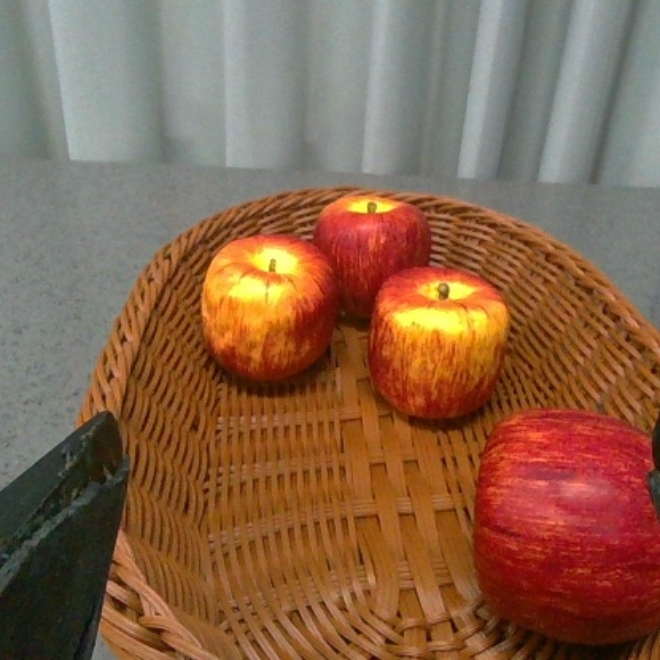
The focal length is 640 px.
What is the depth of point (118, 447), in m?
0.094
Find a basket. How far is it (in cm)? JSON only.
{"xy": [296, 525], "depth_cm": 25.2}
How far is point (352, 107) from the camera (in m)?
0.647
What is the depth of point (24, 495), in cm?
7.6
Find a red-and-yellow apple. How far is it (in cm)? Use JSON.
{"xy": [267, 302], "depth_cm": 29.2}
